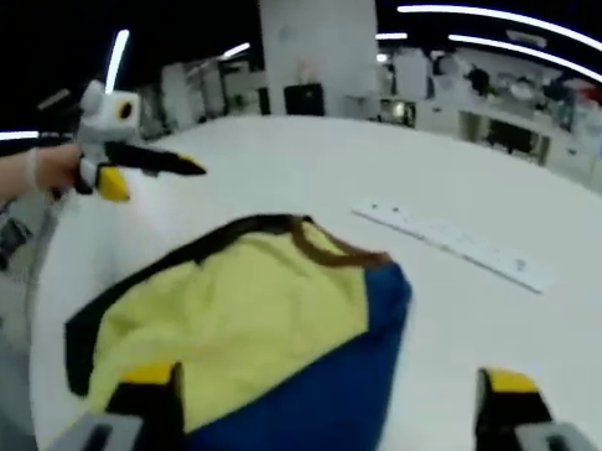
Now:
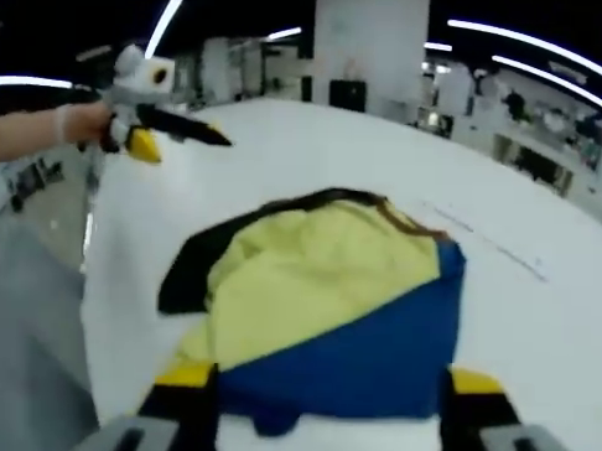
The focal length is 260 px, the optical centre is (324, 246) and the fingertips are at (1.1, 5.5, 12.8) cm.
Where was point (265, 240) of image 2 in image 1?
[142, 312]
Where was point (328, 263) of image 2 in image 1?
[225, 327]
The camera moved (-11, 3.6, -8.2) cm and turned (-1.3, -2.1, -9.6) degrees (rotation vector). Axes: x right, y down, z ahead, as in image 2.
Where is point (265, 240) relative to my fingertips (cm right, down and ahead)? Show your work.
In image 1: (142, 312)
Lens distortion: too large to triangulate
Estimated depth ≈ 29.0 cm
Right of the camera = (x - centre x) × depth / focal length = (265 - 324) × 29.0 / 260 = -6.6 cm
Down from the camera = (y - centre y) × depth / focal length = (240 - 246) × 29.0 / 260 = -0.7 cm
Offset = (right, down, depth) - fingertips = (-6.6, -0.7, 29.0) - (1.1, 5.5, 12.8) = (-7.7, -6.2, 16.2) cm
Between the fingers? no
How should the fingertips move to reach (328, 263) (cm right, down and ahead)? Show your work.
In image 1: (225, 327)
Lens distortion: too large to triangulate
Estimated depth ≈ 31.0 cm
Right of the camera = (x - centre x) × depth / focal length = (328 - 324) × 31.0 / 260 = 0.5 cm
Down from the camera = (y - centre y) × depth / focal length = (263 - 246) × 31.0 / 260 = 2.0 cm
Offset = (right, down, depth) - fingertips = (0.5, 2.0, 31.0) - (1.1, 5.5, 12.8) = (-0.6, -3.5, 18.2) cm
Between the fingers? no
